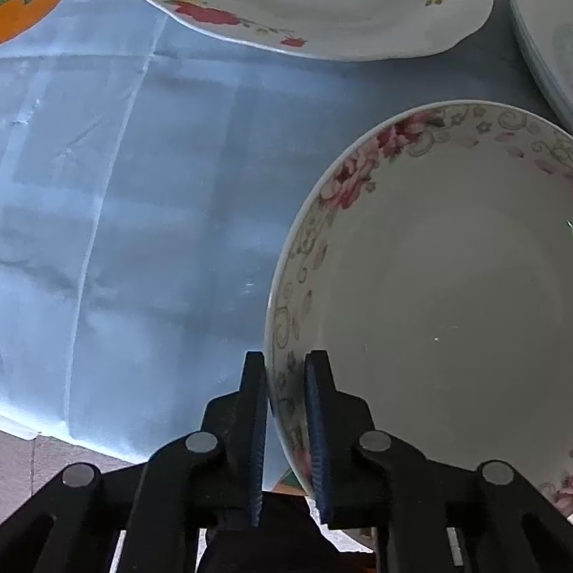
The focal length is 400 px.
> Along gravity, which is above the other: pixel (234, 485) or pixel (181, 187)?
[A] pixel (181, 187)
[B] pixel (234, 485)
B
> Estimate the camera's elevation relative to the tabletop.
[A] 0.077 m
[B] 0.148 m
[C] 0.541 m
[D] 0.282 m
B
